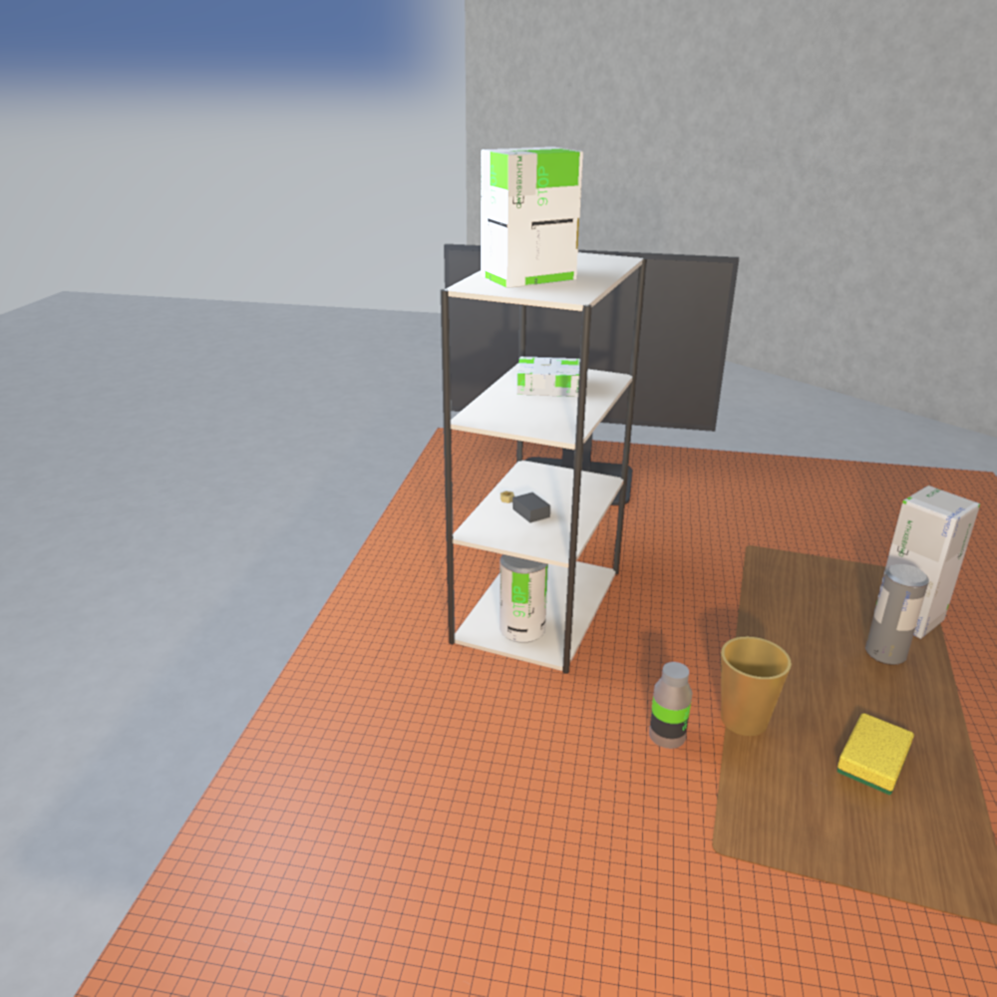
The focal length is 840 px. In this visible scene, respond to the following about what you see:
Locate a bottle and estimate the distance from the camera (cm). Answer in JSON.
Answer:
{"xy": [671, 707], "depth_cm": 97.7}

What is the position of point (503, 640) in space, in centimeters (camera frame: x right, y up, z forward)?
(0.8, -20.0, 118.0)

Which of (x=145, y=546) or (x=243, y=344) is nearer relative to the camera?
(x=145, y=546)

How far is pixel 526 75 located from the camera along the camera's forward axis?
17.357ft

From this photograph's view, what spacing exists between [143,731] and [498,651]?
4.550 feet

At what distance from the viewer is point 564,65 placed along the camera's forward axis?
16.566 ft

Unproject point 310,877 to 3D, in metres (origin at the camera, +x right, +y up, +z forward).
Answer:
(-0.189, -0.381, 0.843)

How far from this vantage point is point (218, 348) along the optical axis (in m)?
4.960

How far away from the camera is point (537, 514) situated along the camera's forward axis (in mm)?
1146

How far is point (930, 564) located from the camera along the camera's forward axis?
1155 mm

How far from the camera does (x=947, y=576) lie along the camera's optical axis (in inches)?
46.24

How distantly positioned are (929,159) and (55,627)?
155.48 inches

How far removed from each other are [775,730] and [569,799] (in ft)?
0.927

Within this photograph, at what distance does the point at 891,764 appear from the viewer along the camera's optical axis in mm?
950

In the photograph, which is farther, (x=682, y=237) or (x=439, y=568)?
(x=682, y=237)

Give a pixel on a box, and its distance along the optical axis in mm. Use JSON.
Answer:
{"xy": [933, 546], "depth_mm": 1144}

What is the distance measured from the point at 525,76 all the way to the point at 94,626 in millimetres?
4350

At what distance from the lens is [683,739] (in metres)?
1.008
